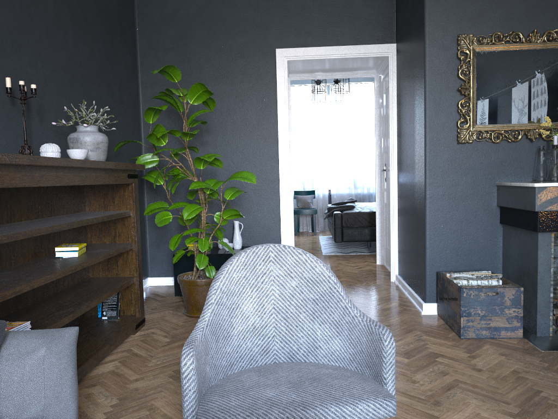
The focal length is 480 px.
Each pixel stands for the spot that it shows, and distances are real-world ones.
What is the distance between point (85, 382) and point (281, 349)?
1400mm

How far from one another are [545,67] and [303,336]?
9.55 feet

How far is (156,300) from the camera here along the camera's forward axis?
427 cm

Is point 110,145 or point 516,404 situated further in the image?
point 110,145

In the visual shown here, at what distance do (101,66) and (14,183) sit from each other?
87.0 inches

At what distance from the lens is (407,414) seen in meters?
2.11

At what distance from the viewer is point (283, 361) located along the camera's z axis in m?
1.69

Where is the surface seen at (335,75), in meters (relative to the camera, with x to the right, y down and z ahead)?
(0.65, -1.63, 5.53)

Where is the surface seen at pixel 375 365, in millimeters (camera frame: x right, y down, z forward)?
(302, 462, 1509)

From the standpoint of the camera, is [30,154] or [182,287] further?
[182,287]

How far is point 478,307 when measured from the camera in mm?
3025

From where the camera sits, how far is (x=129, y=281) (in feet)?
10.9

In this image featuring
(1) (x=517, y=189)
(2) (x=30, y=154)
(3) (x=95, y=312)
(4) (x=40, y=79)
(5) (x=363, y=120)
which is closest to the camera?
(2) (x=30, y=154)

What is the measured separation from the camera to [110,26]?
410 centimetres

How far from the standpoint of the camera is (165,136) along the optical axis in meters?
3.60

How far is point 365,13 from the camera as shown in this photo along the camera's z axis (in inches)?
180

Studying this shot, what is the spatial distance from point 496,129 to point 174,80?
2411 millimetres

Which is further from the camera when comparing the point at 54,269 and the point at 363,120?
the point at 363,120

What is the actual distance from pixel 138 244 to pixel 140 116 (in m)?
1.84

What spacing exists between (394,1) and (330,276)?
3.77 meters

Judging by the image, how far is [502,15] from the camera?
11.3 ft

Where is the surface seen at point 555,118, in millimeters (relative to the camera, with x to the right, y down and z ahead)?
(1975, -707, 3451)

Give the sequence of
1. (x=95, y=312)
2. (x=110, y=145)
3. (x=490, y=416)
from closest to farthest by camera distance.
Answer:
(x=490, y=416) < (x=95, y=312) < (x=110, y=145)
